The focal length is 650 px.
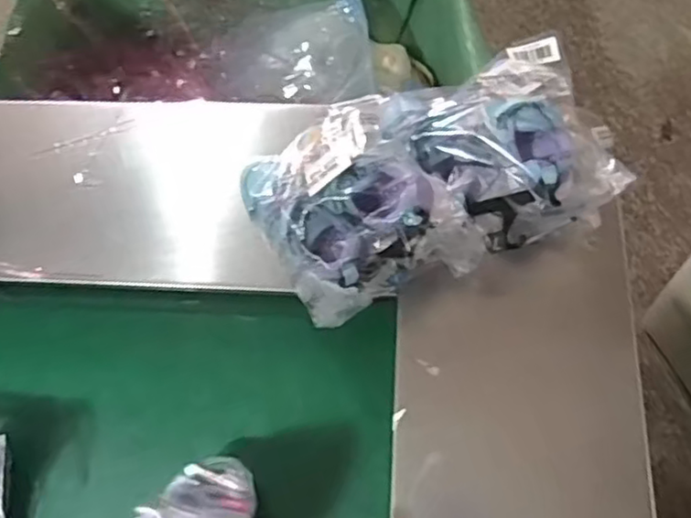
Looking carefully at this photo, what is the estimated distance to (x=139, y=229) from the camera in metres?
0.803

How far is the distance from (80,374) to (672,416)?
113.4 cm

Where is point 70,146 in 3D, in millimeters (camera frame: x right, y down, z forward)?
(-344, -142, 823)

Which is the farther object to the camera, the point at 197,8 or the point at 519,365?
the point at 197,8

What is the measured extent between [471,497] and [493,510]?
0.023m

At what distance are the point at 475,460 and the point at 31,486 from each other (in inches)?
18.42

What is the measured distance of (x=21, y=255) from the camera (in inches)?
30.66

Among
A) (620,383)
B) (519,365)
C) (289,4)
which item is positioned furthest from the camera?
(289,4)

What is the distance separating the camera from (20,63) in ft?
3.437

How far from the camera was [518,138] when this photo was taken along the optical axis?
640mm

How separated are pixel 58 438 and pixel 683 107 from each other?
4.855 feet

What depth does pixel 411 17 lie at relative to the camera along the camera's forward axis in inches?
48.07

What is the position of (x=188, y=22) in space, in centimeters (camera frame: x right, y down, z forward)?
(-30.3, -46.0, 124.9)

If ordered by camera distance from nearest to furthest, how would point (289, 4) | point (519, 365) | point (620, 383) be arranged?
1. point (620, 383)
2. point (519, 365)
3. point (289, 4)

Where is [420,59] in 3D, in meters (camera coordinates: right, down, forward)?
(0.153, -0.407, 1.300)

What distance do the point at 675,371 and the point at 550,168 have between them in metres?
0.949

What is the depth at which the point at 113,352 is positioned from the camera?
2.488 ft

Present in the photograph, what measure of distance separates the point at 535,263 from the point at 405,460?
0.268m

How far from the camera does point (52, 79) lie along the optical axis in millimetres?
1118

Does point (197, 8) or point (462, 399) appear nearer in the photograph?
point (462, 399)

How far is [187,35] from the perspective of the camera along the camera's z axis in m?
1.276

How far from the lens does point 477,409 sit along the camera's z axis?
2.330 feet
